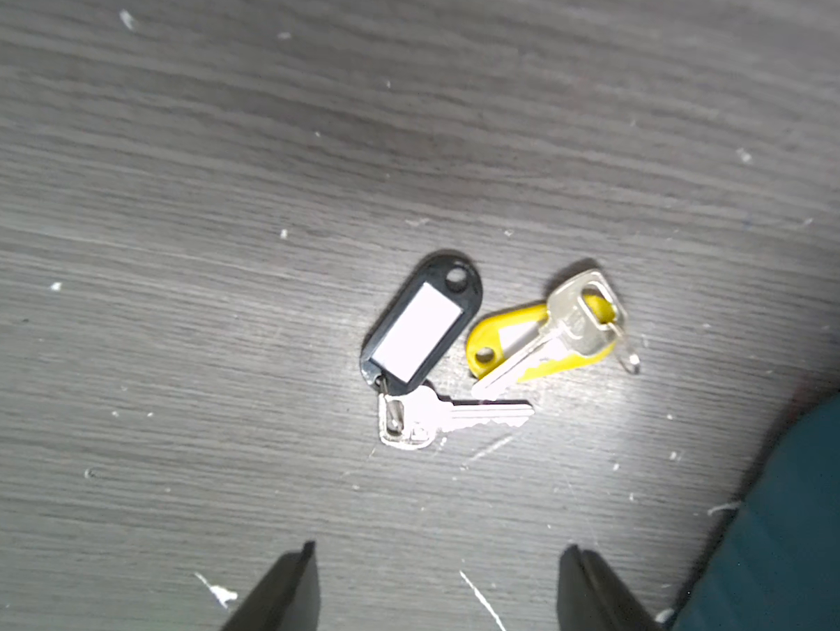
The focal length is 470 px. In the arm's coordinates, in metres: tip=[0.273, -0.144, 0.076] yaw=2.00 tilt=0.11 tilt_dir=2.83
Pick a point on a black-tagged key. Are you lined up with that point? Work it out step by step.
Black-tagged key: pixel (423, 333)
Going straight down, the gripper lands at: (411, 401)
Gap right in the image: about 0.004 m
Gap up in the image: about 0.025 m
Image right, in the arm's axes = (cos(yaw), sin(yaw)) = (cos(2.00), sin(2.00)) = (-0.416, 0.909)
Image up, in the arm's axes = (-sin(yaw), cos(yaw)) = (-0.909, -0.416)
Move = gap right * image right + gap up * image up = 0.004 * (-0.416, 0.909) + 0.025 * (-0.909, -0.416) = (-0.024, -0.007) m
Goal = tip + move = (0.273, -0.144) + (-0.024, -0.007) = (0.249, -0.151) m
Distance to move = sqrt((-0.024)^2 + (-0.007)^2) = 0.025 m
Lined up (within 0.02 m)? 0.025 >= 0.02, so no
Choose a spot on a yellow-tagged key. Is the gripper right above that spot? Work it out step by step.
Yellow-tagged key: pixel (539, 341)
Going straight down, the gripper lands at: (411, 401)
Gap right in the image: about 0.040 m
Gap up in the image: about 0.021 m
Image right, in the arm's axes = (cos(yaw), sin(yaw)) = (cos(2.00), sin(2.00)) = (-0.416, 0.909)
Image up, in the arm's axes = (-sin(yaw), cos(yaw)) = (-0.909, -0.416)
Move = gap right * image right + gap up * image up = 0.040 * (-0.416, 0.909) + 0.021 * (-0.909, -0.416) = (-0.036, 0.028) m
Goal = tip + move = (0.273, -0.144) + (-0.036, 0.028) = (0.237, -0.116) m
Distance to move = sqrt((-0.036)^2 + 0.028^2) = 0.046 m
Lined up (within 0.02 m)? 0.046 >= 0.02, so no
